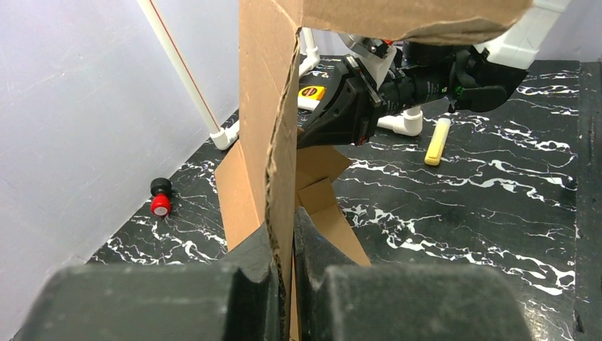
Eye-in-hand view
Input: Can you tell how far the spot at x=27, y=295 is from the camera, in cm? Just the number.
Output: 50.6
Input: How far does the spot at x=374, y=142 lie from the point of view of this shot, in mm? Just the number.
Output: 600
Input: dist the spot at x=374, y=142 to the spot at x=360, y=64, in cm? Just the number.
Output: 27.2
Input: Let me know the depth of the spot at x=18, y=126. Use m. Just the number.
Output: 0.459
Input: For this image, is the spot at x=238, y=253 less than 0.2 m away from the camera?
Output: Yep
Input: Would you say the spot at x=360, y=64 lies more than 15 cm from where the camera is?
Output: Yep
